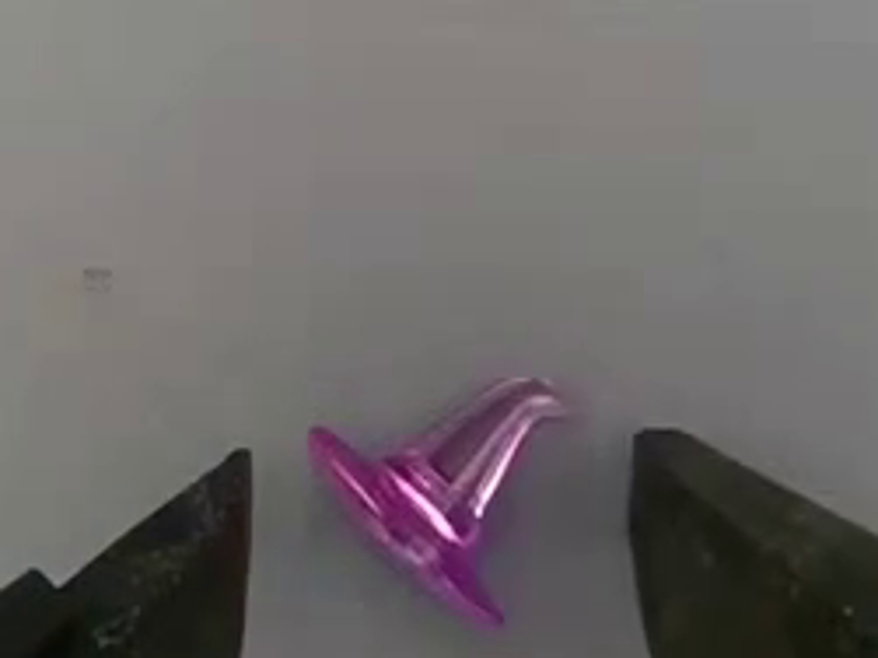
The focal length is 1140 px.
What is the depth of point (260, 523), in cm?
10.7
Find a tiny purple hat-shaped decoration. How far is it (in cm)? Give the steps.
Pixel: (421, 491)
Opposite edges: (307, 441), (492, 496)
Span in the image = sqrt((492 - 307)**2 + (496 - 441)**2) = 193 px
Actual span ~ 1.8 cm
Depth = focal length * actual span / span in the image = 1140 * 1.8 / 193 = 10.6 cm
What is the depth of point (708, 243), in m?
0.103
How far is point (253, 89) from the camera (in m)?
0.109
